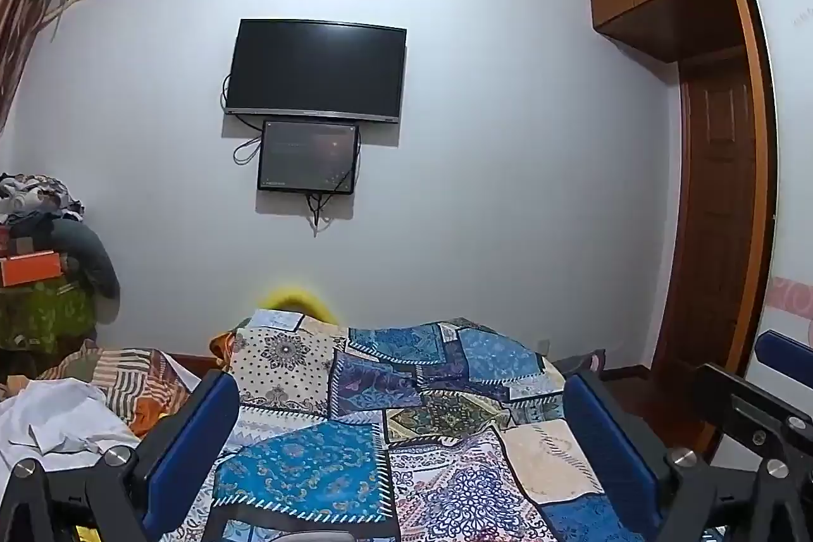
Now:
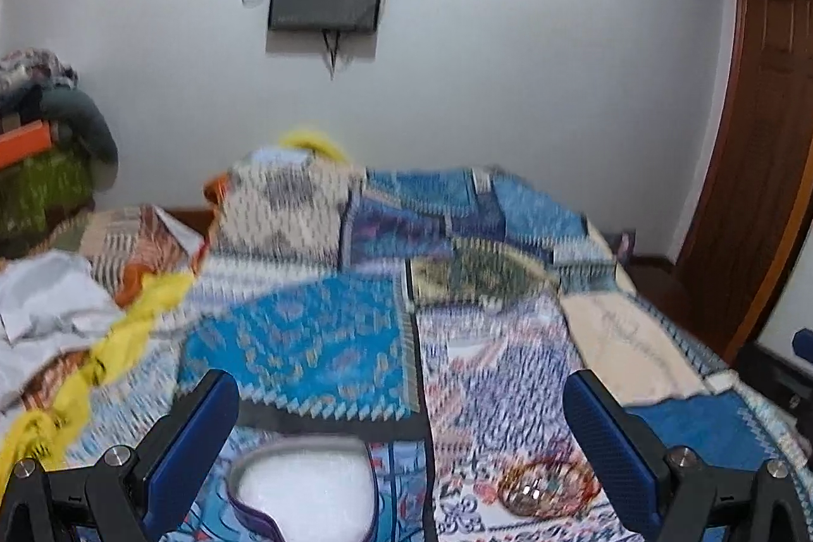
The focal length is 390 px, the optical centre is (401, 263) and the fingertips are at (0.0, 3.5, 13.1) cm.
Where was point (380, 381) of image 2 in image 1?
[363, 499]
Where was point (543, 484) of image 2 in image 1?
out of view
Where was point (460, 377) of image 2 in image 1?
[421, 494]
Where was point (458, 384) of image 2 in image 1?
[419, 498]
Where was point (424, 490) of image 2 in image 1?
out of view
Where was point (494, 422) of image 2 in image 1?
[440, 519]
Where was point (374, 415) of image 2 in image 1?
[359, 520]
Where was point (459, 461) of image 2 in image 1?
out of view
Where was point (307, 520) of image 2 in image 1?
out of view
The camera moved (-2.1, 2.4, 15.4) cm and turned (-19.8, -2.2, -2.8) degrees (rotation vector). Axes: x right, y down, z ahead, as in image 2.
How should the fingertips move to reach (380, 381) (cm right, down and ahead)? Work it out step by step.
Match in image 1: (363, 499)
Lens distortion: too large to triangulate
Depth by eye ≈ 33.6 cm
Right of the camera ≈ -1.8 cm
Down from the camera ≈ 10.5 cm
From the fingertips = (right, down, depth) − fingertips = (-1.8, 10.5, 33.6) − (0.0, 3.5, 13.1) = (-1.8, 7.0, 20.5) cm
Between the fingers? no
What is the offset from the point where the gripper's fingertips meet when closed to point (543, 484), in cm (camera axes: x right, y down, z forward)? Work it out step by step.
Match in image 1: out of view, so can't triangulate
Depth by eye ≈ 21.2 cm
Right of the camera ≈ 9.3 cm
Down from the camera ≈ 14.4 cm
From the fingertips = (right, down, depth) − fingertips = (9.3, 14.4, 21.2) − (0.0, 3.5, 13.1) = (9.3, 10.9, 8.1) cm
Between the fingers? no
